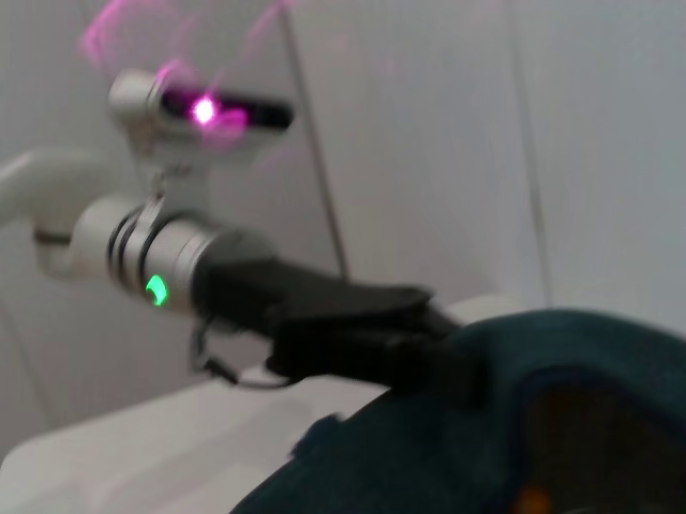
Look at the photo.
Point [146, 38] — depth? In m, please.
Answer:
The camera is separated from point [146, 38] by 1.26 meters.
Point [223, 74] — depth? In m, please.
Answer:
The camera is separated from point [223, 74] by 1.30 meters.
Point [485, 35] — depth? In m, please.
Answer:
The camera is separated from point [485, 35] by 0.63 meters.
Point [16, 387] — depth? In m, please.
Answer:
The camera is separated from point [16, 387] by 1.35 meters.
Point [591, 238] — depth? In m, please.
Answer:
The camera is separated from point [591, 238] by 0.57 meters.
Point [353, 178] — depth? In m, please.
Answer:
The camera is separated from point [353, 178] by 1.20 meters.
distance from camera to point [41, 145]? In m, please.
Answer:
From the viewpoint of this photo, point [41, 145] is 1.26 meters away.
